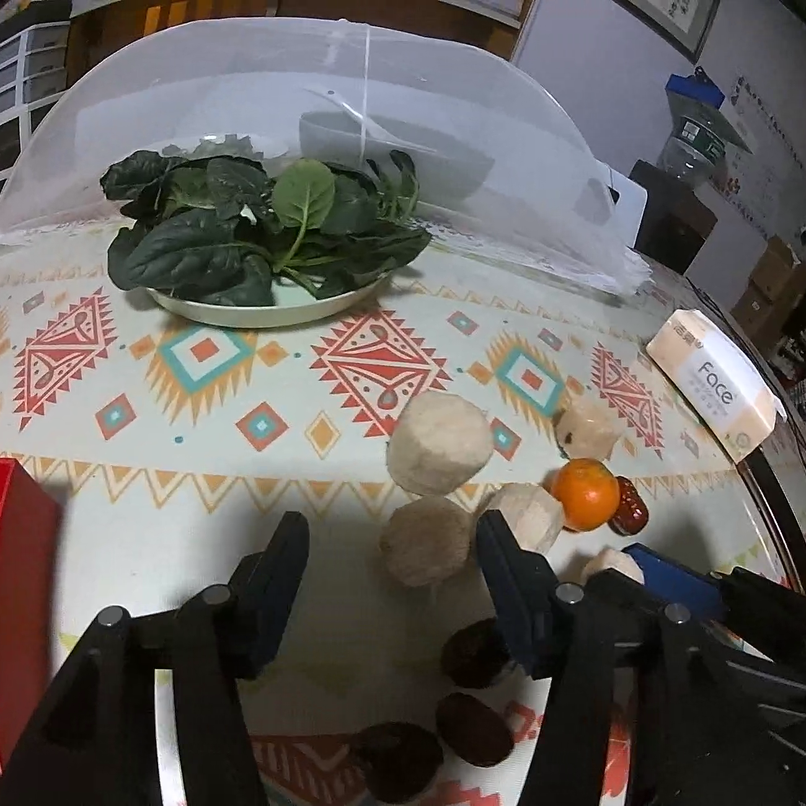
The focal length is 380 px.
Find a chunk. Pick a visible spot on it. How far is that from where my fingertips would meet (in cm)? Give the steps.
Where the fingertips would meet: at (392, 519), depth ≈ 13.1 cm
Chunk: at (426, 541), depth ≈ 12.1 cm
Ahead = object depth - fingertip depth = 12.1 - 13.1 = -1.0 cm
Right of the fingertips ≈ 1.1 cm
Down from the fingertips ≈ 0.5 cm
Distance = √(ahead² + right² + down²) = √((-1.0)² + 1.1² + 0.5²) = 1.6 cm
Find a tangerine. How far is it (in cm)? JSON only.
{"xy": [586, 493], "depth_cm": 14.4}
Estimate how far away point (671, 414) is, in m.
0.25
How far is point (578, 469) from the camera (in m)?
0.15
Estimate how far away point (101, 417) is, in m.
0.14
